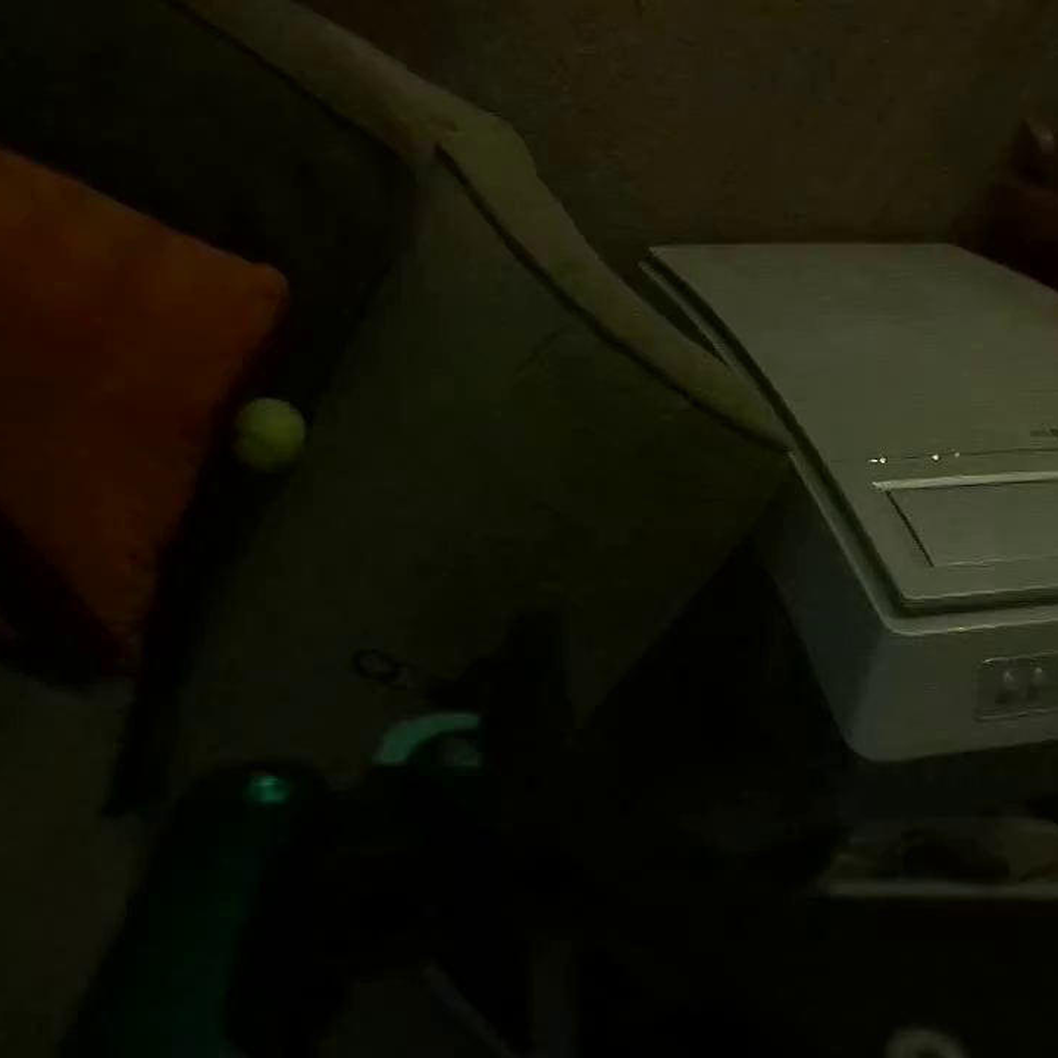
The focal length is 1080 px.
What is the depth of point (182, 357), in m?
0.801
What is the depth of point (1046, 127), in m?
1.373
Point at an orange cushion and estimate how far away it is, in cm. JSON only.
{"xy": [63, 343], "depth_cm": 75.6}
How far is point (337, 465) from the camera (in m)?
0.848
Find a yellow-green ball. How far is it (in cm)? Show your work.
Position in the image: (272, 431)
Endpoints: (270, 398), (270, 470)
Span in pixels = 470 - 398 = 72 px
Physical span ~ 6.1 cm
Depth = focal length * physical span / span in pixels = 1080 * 6.1 / 72 = 91.5 cm
